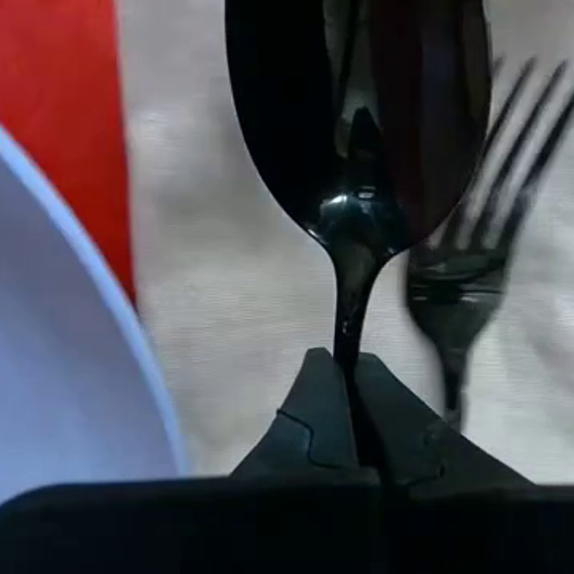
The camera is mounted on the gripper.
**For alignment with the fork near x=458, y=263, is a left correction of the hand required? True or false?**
False

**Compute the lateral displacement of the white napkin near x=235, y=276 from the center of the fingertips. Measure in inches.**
Left 1.1 inches

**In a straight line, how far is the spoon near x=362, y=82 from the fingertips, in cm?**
6.0 centimeters

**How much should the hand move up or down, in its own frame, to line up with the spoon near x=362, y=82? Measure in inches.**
Up 2.3 inches

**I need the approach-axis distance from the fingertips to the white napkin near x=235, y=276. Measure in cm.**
1.5 centimeters

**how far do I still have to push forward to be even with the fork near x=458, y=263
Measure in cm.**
2.6 centimeters

